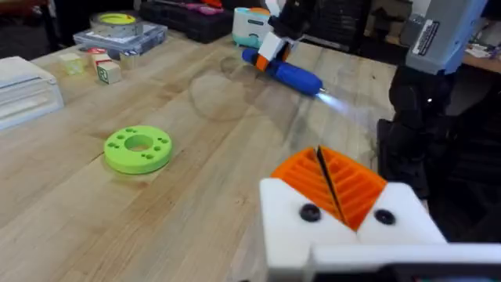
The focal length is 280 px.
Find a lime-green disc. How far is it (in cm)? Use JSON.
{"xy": [138, 146], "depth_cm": 41.2}
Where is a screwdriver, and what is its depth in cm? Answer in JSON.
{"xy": [294, 77], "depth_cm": 62.3}
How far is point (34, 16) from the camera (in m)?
3.018
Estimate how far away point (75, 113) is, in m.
0.461
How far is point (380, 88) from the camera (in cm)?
71.6
